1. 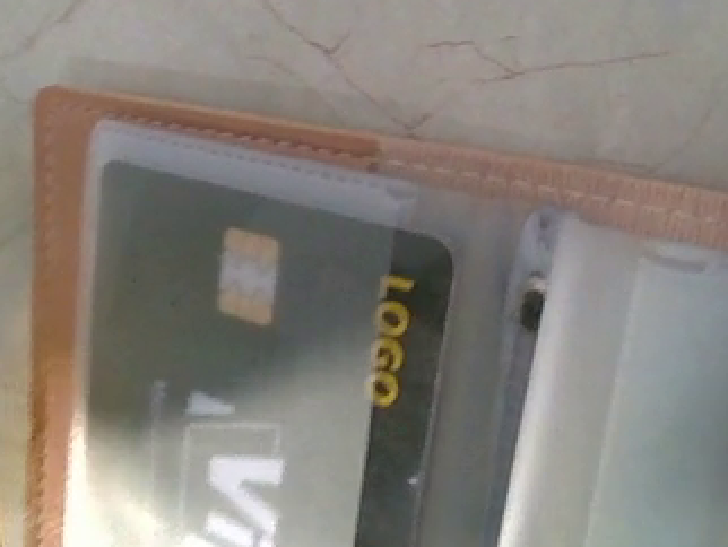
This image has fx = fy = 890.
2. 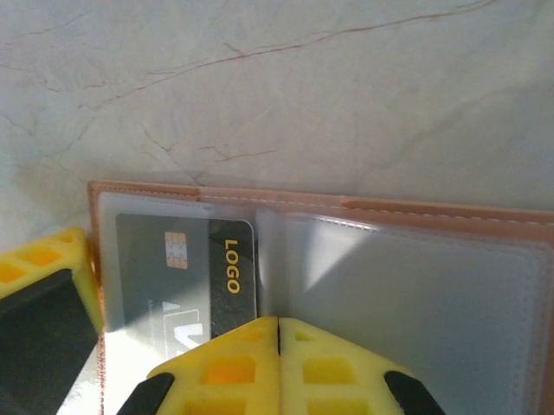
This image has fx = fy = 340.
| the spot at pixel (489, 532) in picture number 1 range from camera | 0.108 metres |
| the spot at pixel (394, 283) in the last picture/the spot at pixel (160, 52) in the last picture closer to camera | The spot at pixel (394, 283) in the last picture |
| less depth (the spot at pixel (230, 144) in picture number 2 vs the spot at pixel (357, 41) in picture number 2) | The spot at pixel (357, 41) in picture number 2 |
